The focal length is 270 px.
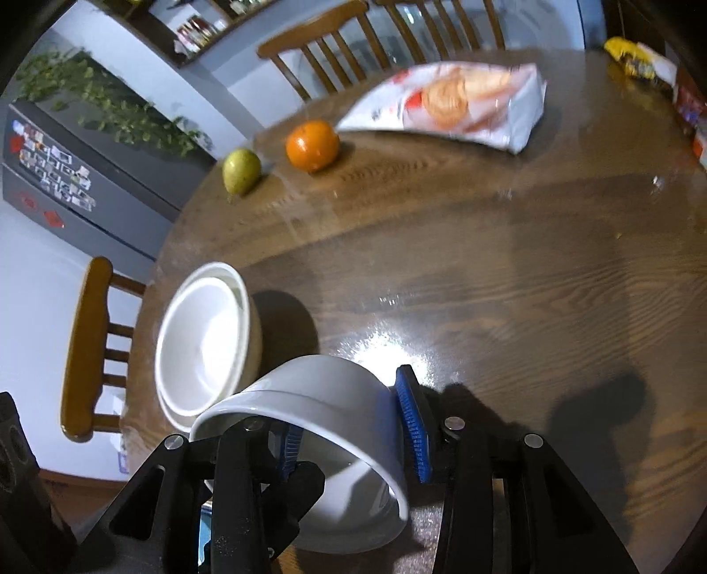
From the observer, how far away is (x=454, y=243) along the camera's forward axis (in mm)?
183

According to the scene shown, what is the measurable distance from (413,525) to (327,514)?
0.245 feet

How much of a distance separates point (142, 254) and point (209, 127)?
2.514 ft

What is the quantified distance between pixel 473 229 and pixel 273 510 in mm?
200

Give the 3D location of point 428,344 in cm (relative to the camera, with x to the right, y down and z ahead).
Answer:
(4.9, 2.7, 16.8)

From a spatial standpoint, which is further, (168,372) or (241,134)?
(241,134)

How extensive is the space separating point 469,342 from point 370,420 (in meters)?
0.101

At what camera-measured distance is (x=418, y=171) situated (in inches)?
8.74

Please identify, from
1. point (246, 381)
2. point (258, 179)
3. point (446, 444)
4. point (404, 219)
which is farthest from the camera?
point (258, 179)

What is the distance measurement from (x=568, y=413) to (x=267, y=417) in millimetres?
158

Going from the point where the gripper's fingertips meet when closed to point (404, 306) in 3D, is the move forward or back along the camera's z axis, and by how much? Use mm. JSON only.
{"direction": "forward", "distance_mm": 55}

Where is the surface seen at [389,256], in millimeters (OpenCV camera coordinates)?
(29, -34, 204)

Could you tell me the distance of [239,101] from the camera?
982 millimetres

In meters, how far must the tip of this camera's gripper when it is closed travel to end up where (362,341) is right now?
0.061

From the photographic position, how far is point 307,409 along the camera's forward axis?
0.246ft

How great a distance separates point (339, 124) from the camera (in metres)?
0.288

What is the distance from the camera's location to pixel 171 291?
1.207 feet

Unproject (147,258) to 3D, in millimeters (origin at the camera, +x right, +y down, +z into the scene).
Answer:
(-1125, -241, 1188)

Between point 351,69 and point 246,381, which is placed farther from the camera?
point 351,69

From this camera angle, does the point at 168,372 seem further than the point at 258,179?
No

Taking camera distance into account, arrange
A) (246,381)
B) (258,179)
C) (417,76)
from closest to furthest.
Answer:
(246,381)
(417,76)
(258,179)

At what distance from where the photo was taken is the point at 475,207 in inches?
7.28

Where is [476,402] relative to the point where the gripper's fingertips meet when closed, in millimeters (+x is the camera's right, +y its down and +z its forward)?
(73, 23, 12)

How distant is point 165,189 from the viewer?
909 millimetres

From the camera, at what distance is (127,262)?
3.613 ft

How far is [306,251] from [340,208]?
53 mm

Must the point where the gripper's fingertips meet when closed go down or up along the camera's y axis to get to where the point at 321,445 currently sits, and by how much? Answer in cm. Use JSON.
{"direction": "down", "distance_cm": 3.5}
